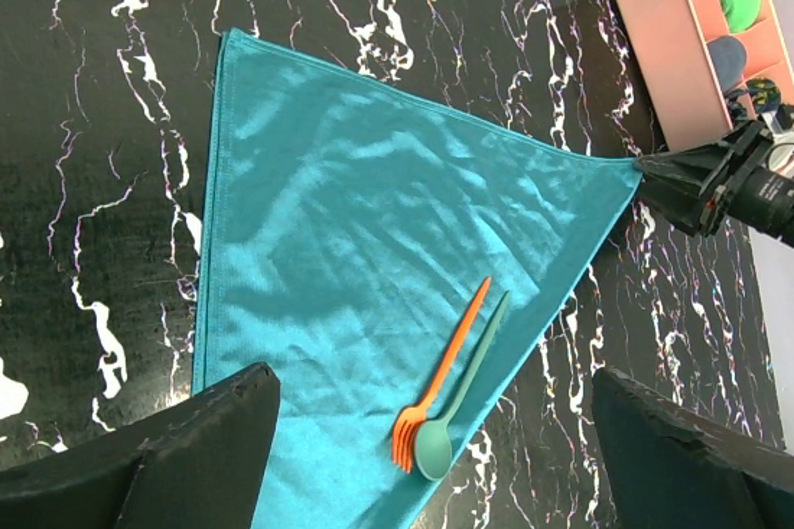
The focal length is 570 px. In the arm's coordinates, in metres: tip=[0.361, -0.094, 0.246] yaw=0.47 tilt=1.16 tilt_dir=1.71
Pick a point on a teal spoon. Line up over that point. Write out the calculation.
Teal spoon: pixel (432, 443)
Going straight down, the gripper lands at: (198, 391)
Error right in the image: about 0.168 m
Error up in the image: about -0.033 m
Image right, in the arm's axes = (cos(yaw), sin(yaw)) = (cos(0.47), sin(0.47)) = (0.892, 0.453)
Image up, in the arm's axes = (-sin(yaw), cos(yaw)) = (-0.453, 0.892)
Move = error right * image right + error up * image up = 0.168 * (0.892, 0.453) + (-0.033) * (-0.453, 0.892) = (0.165, 0.047) m
Target = tip + move = (0.361, -0.094) + (0.165, 0.047) = (0.526, -0.047) m
Distance to move = sqrt(0.165^2 + 0.047^2) = 0.172 m
Lined up to begin with (within 0.02 m)? 0.172 >= 0.02, so no
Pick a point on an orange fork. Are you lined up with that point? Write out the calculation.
Orange fork: pixel (412, 415)
Going straight down, the gripper lands at: (198, 391)
Error right in the image: about 0.152 m
Error up in the image: about -0.013 m
Image right, in the arm's axes = (cos(yaw), sin(yaw)) = (cos(0.47), sin(0.47)) = (0.892, 0.453)
Image up, in the arm's axes = (-sin(yaw), cos(yaw)) = (-0.453, 0.892)
Move = error right * image right + error up * image up = 0.152 * (0.892, 0.453) + (-0.013) * (-0.453, 0.892) = (0.141, 0.057) m
Target = tip + move = (0.361, -0.094) + (0.141, 0.057) = (0.502, -0.037) m
Distance to move = sqrt(0.141^2 + 0.057^2) = 0.152 m
Lined up (within 0.02 m)? 0.152 >= 0.02, so no
